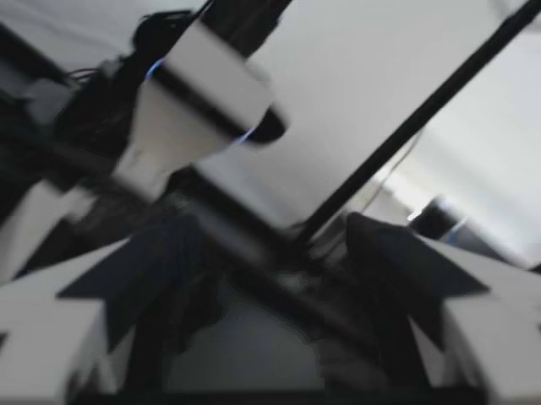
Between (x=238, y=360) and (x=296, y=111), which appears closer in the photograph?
(x=238, y=360)

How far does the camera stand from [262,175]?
0.90m

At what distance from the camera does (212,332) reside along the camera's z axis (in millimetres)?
496

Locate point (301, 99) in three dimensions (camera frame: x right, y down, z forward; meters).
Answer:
(0.022, -0.157, 0.849)

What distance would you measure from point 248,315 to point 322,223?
26.5 cm

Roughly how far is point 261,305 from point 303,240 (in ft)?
0.72

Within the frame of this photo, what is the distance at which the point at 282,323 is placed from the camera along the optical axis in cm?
60.5

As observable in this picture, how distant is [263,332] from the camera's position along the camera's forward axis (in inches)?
22.01

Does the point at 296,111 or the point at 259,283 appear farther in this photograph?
the point at 296,111

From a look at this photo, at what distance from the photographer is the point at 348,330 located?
662 millimetres

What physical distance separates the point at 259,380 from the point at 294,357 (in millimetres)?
85

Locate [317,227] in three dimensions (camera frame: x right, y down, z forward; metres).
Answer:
(0.045, 0.041, 0.800)

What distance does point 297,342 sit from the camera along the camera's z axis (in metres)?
0.60

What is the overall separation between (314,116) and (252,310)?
1.255 feet

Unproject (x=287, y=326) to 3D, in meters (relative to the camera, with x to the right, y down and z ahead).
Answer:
(0.001, 0.143, 0.610)

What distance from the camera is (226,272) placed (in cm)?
60.3

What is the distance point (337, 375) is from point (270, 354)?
11.0 centimetres

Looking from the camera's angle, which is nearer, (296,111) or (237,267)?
(237,267)

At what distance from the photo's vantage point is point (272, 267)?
709 millimetres

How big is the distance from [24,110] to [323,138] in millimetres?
466

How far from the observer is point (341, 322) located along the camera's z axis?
664 millimetres
